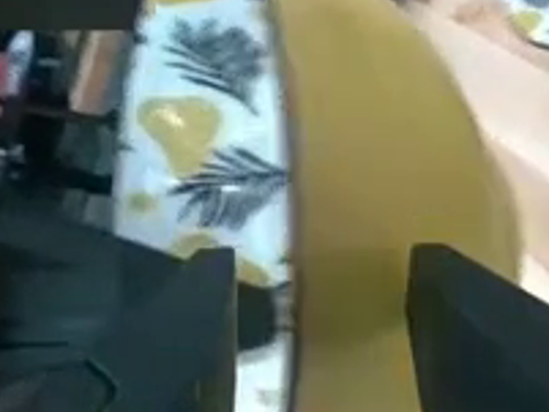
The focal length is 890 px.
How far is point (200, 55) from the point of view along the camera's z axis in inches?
7.99

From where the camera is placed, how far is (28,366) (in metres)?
0.194

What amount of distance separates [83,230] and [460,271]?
0.409ft

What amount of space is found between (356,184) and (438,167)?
0.018 m

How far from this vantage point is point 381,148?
0.124 m

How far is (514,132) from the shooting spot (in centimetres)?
46.7

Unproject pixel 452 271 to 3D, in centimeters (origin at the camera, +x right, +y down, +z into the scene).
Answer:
(1.9, 0.7, 9.8)

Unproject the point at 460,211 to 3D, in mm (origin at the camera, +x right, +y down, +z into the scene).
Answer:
(27, 1, 130)

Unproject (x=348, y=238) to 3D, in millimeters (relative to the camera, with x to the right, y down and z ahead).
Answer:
(10, 4, 117)

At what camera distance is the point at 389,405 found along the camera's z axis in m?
0.123

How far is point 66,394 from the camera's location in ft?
0.225

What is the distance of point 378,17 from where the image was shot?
13.8 cm

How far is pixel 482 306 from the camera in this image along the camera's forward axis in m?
0.089

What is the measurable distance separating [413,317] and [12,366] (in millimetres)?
115

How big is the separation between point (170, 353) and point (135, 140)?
152 mm

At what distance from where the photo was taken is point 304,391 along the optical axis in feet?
0.373
